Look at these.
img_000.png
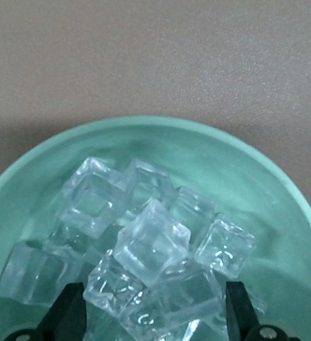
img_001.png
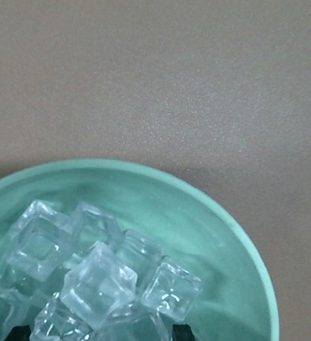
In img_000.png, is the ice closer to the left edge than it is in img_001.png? No
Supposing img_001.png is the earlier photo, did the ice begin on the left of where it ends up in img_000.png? Yes
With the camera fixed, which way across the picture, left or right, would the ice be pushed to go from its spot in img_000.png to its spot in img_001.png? Left
